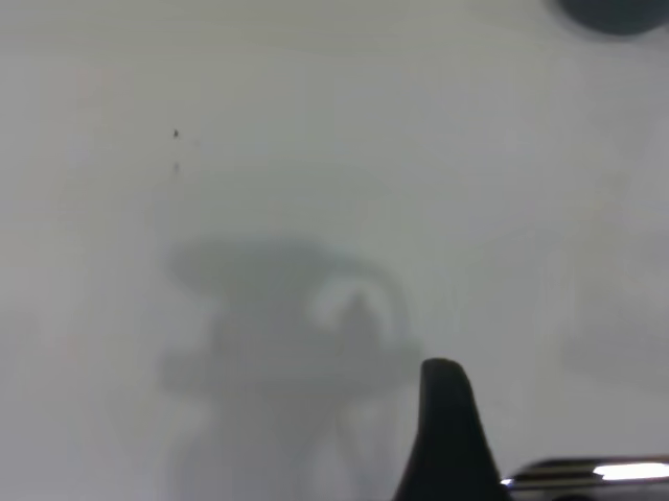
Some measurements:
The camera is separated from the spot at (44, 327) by 40.4 centimeters.
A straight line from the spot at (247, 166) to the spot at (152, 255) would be 8.3 centimeters long.
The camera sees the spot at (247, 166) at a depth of 41.4 centimeters.
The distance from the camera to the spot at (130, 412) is 40.4 centimeters.
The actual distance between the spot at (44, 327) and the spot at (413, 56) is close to 29.3 centimeters.
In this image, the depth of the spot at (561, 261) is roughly 42.0 centimeters.
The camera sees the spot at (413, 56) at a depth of 42.4 centimeters.
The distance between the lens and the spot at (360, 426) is 40.9 centimeters.
